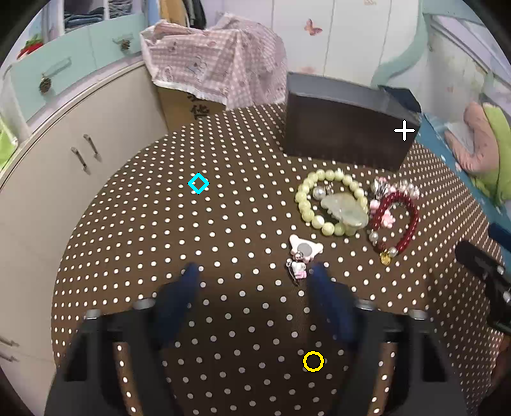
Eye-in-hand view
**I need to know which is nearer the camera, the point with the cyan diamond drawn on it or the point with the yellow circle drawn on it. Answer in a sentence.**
Of the point with the cyan diamond drawn on it and the point with the yellow circle drawn on it, the lower depth value goes to the point with the yellow circle drawn on it.

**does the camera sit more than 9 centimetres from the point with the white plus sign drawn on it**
Yes.

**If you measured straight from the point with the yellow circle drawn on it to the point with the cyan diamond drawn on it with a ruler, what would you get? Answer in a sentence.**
The distance separating the point with the yellow circle drawn on it and the point with the cyan diamond drawn on it is roughly 16.8 centimetres.

